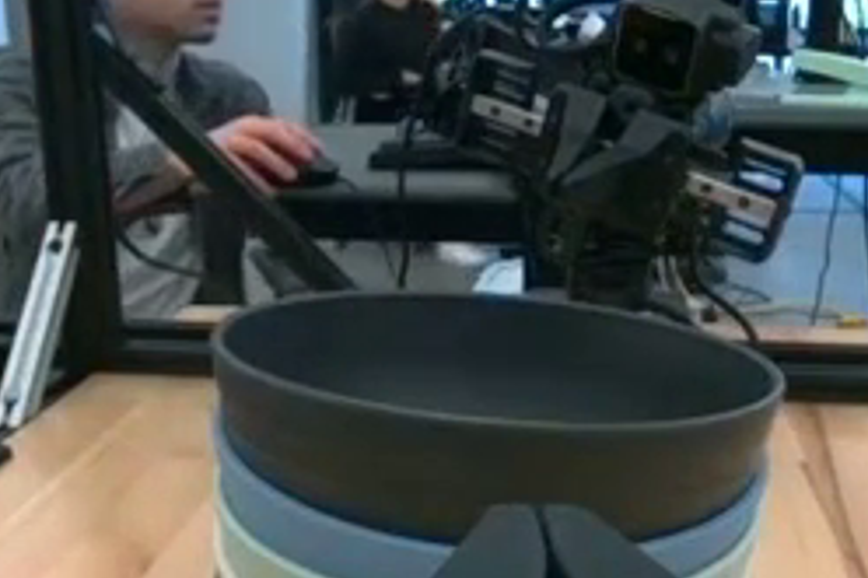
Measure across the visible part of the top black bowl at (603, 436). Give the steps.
Real size ~ 13.5 cm
Opposite edges: (222, 416), (771, 416)
Size in the image = 771 - 222 = 549 px
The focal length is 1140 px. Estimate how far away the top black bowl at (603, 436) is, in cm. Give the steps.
Distance from the camera = focal length * real size / size in the image = 1140 * 13.5 / 549 = 28.0 cm
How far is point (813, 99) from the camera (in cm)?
116.5
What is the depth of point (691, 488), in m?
0.269
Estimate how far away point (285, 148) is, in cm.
120.1
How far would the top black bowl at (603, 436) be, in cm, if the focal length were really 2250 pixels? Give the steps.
Distance from the camera = focal length * real size / size in the image = 2250 * 13.5 / 549 = 55.3 cm
